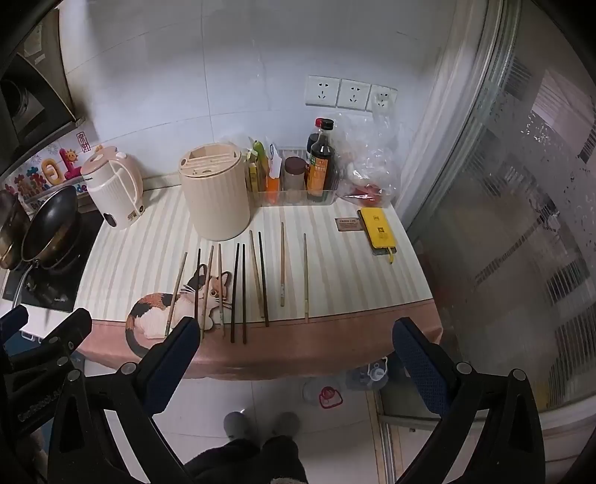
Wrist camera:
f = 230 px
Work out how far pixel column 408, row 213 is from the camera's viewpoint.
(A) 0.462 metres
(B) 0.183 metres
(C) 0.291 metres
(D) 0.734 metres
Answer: D
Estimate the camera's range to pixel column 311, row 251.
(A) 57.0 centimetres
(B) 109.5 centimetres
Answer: A
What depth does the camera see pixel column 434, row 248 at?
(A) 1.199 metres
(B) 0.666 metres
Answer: B
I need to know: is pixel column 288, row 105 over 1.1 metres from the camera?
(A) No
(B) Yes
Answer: A
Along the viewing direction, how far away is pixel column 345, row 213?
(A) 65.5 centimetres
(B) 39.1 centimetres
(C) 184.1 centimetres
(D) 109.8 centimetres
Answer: A
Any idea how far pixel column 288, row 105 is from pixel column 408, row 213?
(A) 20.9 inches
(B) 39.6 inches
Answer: A
